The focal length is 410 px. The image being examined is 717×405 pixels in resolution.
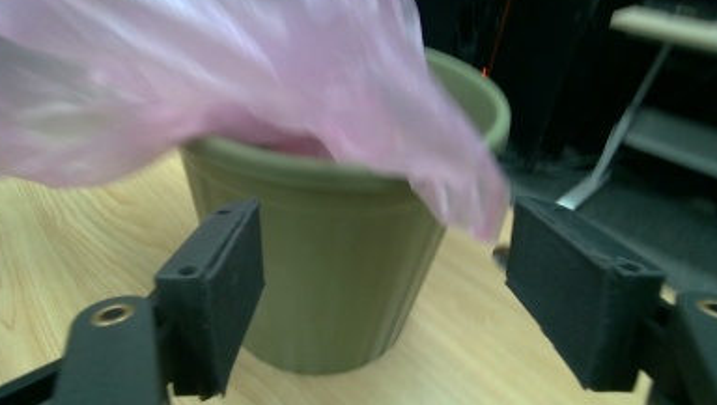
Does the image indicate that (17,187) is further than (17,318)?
Yes

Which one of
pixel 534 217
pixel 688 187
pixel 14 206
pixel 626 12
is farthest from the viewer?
pixel 688 187

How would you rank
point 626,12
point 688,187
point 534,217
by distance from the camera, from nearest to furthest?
point 534,217
point 626,12
point 688,187

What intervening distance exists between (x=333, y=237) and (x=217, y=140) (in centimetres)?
7.1

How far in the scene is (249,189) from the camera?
187mm

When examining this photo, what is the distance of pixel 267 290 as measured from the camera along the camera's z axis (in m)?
0.242

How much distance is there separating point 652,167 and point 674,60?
0.513 meters

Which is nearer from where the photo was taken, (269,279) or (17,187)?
(269,279)

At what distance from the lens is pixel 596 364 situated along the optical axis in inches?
2.81

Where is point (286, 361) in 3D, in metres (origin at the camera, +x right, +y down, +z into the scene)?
(-0.052, 0.114, 0.292)

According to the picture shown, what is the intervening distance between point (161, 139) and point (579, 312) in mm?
167

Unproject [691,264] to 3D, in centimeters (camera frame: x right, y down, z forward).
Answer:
(122.2, 22.6, 150.2)

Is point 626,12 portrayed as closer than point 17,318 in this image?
No

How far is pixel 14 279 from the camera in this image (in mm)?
341

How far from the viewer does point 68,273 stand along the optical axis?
35.2 cm

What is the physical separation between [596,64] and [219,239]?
1934 millimetres

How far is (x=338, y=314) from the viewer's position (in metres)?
0.250

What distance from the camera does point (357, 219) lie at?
0.633 ft

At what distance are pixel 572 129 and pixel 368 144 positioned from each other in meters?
2.007

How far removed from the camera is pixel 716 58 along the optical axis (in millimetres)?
1558

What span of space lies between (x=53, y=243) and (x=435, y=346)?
1.199 feet

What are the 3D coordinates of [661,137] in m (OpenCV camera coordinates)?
(1.244, -0.269, 1.670)

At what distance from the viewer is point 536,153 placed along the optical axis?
5.956 feet
